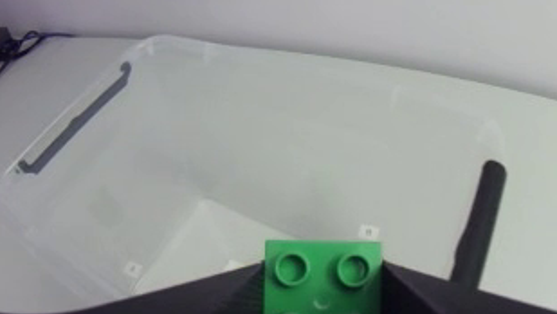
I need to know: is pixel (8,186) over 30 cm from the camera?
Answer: no
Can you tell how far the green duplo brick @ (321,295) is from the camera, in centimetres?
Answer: 9.7 cm or so.
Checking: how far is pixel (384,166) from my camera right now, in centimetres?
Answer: Pixel (384,166) sits about 27.2 cm away.
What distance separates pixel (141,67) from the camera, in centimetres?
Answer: I'd estimate 31.8 cm.
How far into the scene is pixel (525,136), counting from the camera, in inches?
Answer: 16.7 in from the camera.
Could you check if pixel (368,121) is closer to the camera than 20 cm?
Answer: no
